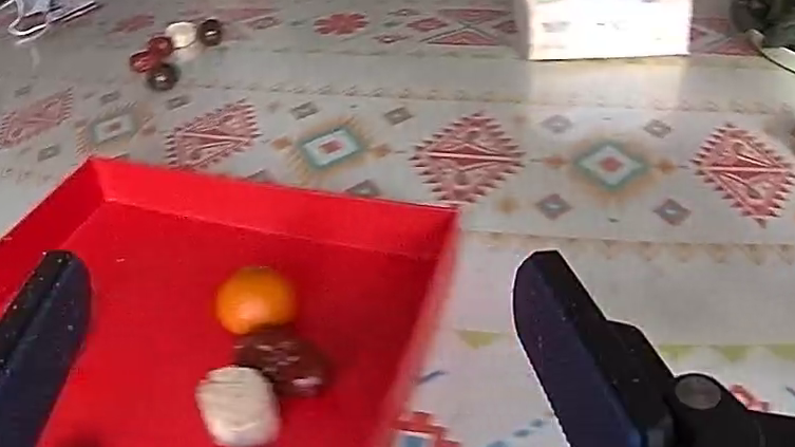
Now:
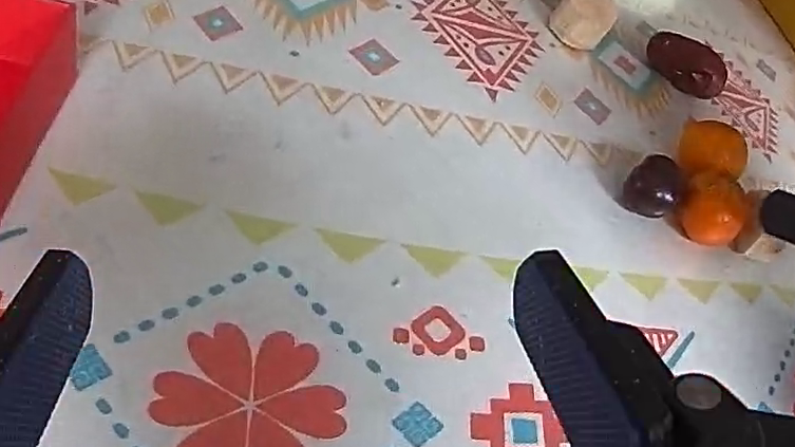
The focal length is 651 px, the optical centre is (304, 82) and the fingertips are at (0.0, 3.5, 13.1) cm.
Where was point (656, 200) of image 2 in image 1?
out of view
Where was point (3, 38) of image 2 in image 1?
[403, 240]
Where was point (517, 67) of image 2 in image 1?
[778, 196]
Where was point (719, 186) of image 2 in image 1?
out of view
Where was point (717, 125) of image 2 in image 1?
out of view
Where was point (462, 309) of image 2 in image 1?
[754, 384]
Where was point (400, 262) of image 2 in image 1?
[710, 358]
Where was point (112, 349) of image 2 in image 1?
[515, 441]
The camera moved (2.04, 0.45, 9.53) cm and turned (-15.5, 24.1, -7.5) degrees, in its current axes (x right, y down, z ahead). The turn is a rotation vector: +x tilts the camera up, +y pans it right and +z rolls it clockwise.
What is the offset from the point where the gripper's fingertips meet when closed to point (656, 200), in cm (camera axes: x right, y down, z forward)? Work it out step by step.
Same point in image 1: out of view, so can't triangulate
Depth ≈ 23.6 cm
Right of the camera ≈ 14.5 cm
Down from the camera ≈ 4.8 cm
Offset = (right, down, depth) - fingertips = (14.5, 4.8, 23.6) - (0.0, 3.5, 13.1) = (14.5, 1.3, 10.5) cm
Is that point where the fingertips would close? no
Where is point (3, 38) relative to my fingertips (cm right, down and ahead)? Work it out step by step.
Same point in image 1: (403, 240)
Lens distortion: too large to triangulate
Depth ≈ 22.8 cm
Right of the camera ≈ -11.4 cm
Down from the camera ≈ -1.7 cm
Offset = (right, down, depth) - fingertips = (-11.4, -1.7, 22.8) - (0.0, 3.5, 13.1) = (-11.4, -5.2, 9.7) cm
Is that point where the fingertips would close? no
